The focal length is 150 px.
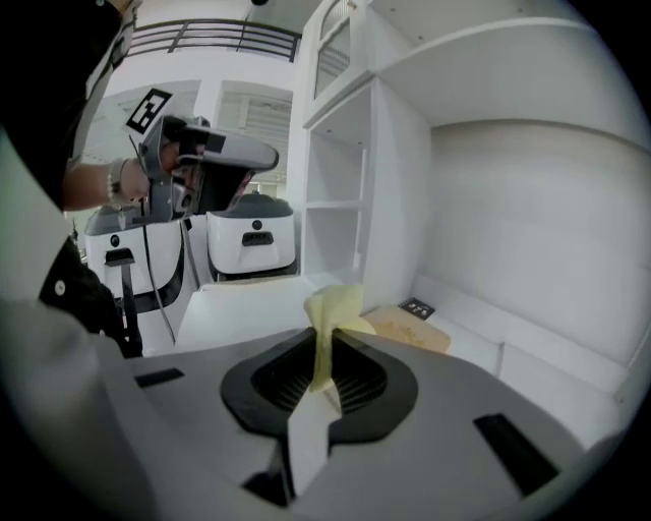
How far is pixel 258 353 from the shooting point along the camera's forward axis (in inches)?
2.66

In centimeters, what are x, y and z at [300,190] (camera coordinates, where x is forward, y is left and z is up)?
(113.3, 19.3, 51.1)

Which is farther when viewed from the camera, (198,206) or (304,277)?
(304,277)

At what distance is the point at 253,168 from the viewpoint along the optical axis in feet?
0.479

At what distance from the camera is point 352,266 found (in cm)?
64.1

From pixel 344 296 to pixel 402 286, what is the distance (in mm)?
330

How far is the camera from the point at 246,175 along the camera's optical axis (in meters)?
0.156

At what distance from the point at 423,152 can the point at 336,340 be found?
42.6cm

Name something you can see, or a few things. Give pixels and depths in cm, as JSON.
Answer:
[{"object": "book", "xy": [409, 331], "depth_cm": 24.0}, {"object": "cloth", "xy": [333, 308], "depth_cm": 10.7}]

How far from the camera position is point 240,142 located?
0.403 ft

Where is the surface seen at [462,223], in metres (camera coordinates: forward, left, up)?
(0.309, -0.346, 0.084)

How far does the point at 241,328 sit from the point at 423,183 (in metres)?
0.528

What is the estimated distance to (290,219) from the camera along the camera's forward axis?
2.899 ft

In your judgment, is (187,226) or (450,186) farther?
(187,226)

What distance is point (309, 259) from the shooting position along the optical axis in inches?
20.59

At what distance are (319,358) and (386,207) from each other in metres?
0.259

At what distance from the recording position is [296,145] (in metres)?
1.145
